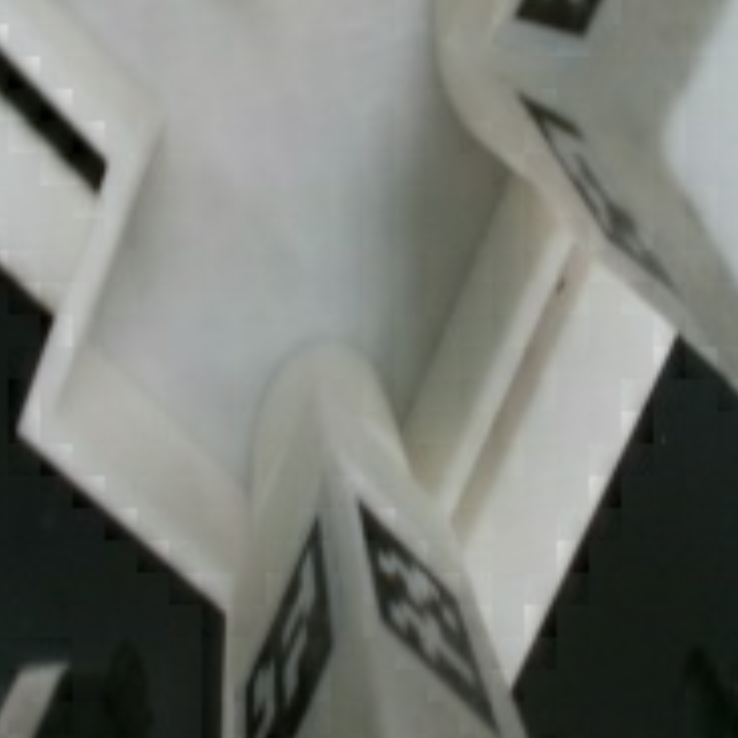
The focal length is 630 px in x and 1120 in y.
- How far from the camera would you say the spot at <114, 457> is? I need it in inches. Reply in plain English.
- From the lens, the spot at <114, 457> is about 4.6 in away.
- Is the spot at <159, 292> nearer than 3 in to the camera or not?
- No.
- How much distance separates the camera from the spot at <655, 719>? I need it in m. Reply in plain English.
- The estimated depth of the spot at <655, 719> from the camera is 0.180 m.
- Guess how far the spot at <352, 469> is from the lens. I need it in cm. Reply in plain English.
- Along the camera's viewing axis, the spot at <352, 469> is 10.1 cm out.
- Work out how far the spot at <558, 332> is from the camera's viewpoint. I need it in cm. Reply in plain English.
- Along the camera's viewing axis, the spot at <558, 332> is 12.1 cm out.
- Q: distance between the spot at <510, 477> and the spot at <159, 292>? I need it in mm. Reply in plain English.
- Measured point to point, the spot at <510, 477> and the spot at <159, 292> are 75 mm apart.
